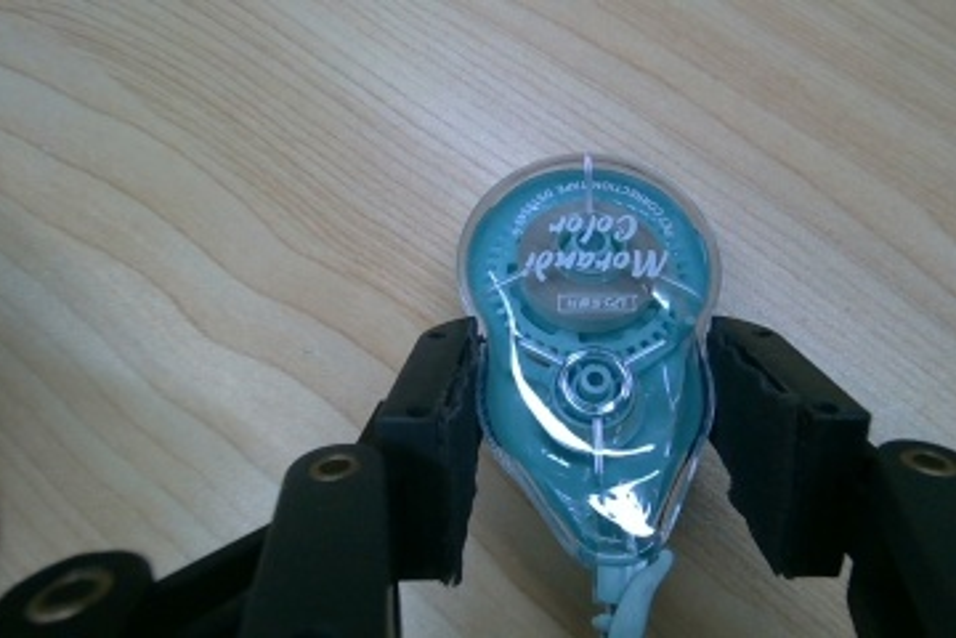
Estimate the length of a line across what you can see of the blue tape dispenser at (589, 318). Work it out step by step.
Real span ≈ 6.9 cm
Edges: (589, 155), (589, 564)
Span in the image = 564 - 155 = 409 px
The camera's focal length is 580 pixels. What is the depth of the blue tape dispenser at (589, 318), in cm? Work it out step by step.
Distance from the camera = focal length · real span / span in the image = 580 · 6.9 / 409 = 9.8 cm
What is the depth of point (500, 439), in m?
0.090
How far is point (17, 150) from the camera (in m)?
0.148
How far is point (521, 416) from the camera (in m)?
0.089
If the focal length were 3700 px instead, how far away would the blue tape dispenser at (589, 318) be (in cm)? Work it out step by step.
Distance from the camera = focal length · real span / span in the image = 3700 · 6.9 / 409 = 62.4 cm
